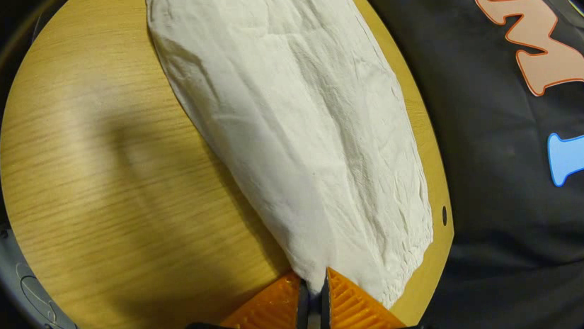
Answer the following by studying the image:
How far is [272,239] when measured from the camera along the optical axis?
0.406 feet

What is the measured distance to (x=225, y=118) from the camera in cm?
11.0

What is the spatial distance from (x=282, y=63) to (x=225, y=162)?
9.0 cm

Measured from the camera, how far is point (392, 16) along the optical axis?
0.533m

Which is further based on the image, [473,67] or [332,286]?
[473,67]

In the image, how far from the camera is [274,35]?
147 millimetres

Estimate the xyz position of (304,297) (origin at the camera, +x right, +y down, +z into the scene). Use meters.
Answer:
(0.005, 0.075, 0.096)

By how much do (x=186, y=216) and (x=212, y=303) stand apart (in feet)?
0.166

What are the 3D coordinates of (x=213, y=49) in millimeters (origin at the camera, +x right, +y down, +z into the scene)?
(-45, -72, 105)

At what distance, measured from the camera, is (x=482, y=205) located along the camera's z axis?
1.628ft

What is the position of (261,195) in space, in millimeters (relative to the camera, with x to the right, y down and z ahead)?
(-16, 18, 116)

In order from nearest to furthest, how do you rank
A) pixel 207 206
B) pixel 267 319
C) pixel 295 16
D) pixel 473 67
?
pixel 267 319, pixel 207 206, pixel 295 16, pixel 473 67

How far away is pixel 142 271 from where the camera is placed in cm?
7.2

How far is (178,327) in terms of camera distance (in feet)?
0.230

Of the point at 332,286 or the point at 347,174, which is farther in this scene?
the point at 347,174

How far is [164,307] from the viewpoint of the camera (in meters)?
0.071

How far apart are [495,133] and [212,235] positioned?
0.685 m

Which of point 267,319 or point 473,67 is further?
point 473,67

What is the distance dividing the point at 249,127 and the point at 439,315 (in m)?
0.820

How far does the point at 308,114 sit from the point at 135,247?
13.9cm

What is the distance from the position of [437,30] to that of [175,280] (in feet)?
2.555

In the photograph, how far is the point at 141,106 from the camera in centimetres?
8.8

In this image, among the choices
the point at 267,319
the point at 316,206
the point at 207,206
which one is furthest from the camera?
the point at 316,206
